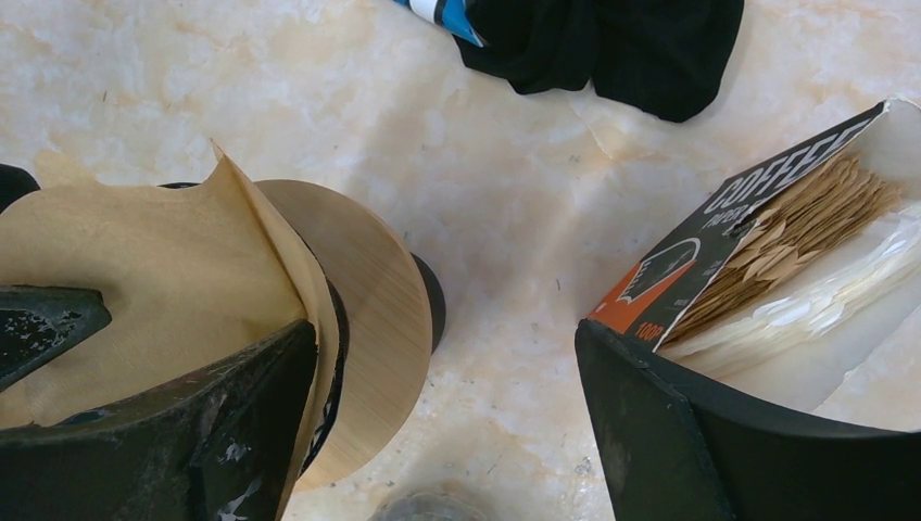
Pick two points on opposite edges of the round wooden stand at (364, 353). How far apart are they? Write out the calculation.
Physical span ≈ 9.6 cm
Endpoints: (344, 196), (377, 453)
Apparent span = sqrt((377 - 344)^2 + (453 - 196)^2) = 259 px
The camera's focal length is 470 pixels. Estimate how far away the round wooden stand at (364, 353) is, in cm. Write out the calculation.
Distance from the camera = focal length * physical span / apparent span = 470 * 9.6 / 259 = 17.4 cm
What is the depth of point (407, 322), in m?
0.17
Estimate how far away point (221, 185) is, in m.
0.14
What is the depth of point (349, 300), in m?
0.17
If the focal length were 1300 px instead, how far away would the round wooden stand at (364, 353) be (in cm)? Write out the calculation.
Distance from the camera = focal length * physical span / apparent span = 1300 * 9.6 / 259 = 48.2 cm
